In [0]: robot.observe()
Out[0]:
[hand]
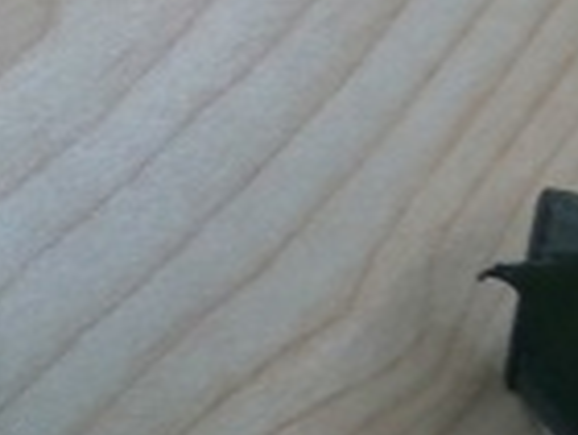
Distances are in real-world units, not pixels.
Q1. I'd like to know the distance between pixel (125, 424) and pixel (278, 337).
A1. about 22 mm

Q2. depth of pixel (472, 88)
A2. about 132 mm

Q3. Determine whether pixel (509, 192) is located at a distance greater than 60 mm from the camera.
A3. yep

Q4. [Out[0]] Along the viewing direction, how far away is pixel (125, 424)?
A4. about 109 mm

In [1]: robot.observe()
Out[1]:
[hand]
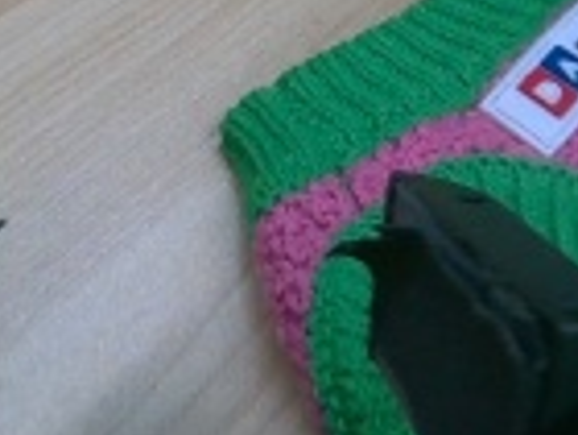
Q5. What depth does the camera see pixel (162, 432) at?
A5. about 127 mm

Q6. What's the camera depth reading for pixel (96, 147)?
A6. about 153 mm

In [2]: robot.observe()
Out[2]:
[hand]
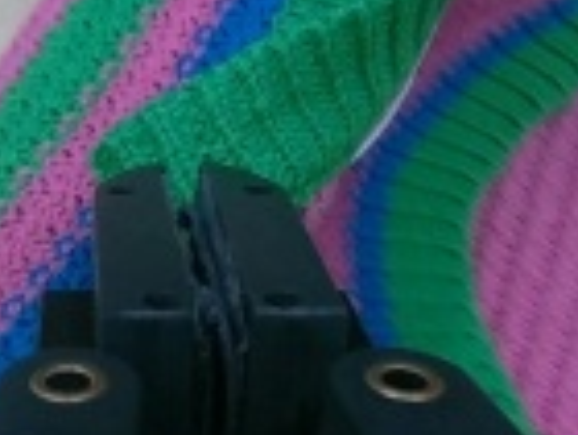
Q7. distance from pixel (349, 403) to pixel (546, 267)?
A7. about 111 mm

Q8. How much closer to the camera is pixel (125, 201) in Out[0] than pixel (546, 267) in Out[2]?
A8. 56 mm

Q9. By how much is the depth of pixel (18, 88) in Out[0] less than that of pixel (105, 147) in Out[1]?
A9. 33 mm

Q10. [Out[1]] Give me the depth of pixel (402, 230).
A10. about 98 mm

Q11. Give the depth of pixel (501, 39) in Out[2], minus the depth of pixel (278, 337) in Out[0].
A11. 86 mm

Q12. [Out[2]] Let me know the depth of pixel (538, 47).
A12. about 200 mm

